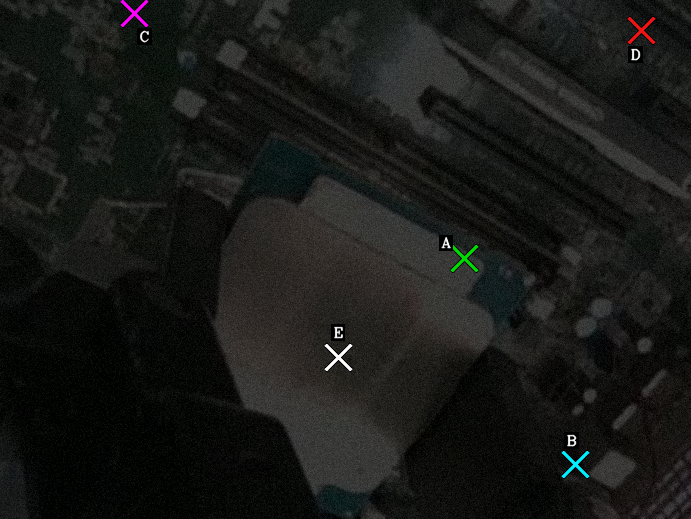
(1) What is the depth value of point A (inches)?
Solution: 5.6 inches
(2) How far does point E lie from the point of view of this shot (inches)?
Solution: 5.6 inches
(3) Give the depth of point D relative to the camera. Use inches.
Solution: 13.4 inches
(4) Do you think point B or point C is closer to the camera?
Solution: point C
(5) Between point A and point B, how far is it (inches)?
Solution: 10.7 inches
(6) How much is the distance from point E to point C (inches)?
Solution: 8.4 inches
